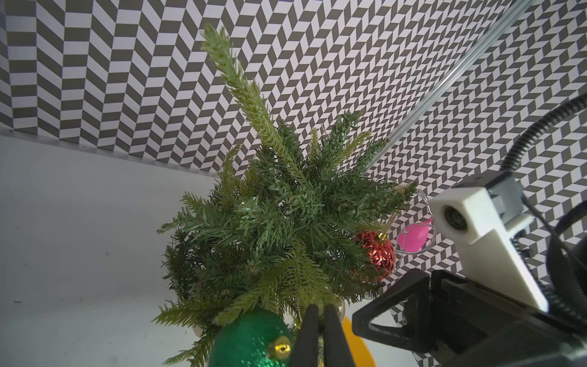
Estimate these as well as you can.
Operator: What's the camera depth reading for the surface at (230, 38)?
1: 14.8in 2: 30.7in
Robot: 1
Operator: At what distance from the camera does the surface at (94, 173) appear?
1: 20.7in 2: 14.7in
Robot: 2
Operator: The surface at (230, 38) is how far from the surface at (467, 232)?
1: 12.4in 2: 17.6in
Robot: 2
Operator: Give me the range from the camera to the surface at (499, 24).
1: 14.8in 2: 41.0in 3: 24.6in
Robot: 3
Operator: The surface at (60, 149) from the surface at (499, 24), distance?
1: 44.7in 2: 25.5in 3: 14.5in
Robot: 1
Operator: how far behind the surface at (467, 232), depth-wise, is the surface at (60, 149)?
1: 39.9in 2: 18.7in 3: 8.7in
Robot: 3
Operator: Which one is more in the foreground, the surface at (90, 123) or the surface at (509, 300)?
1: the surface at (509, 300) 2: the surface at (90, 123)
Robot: 1
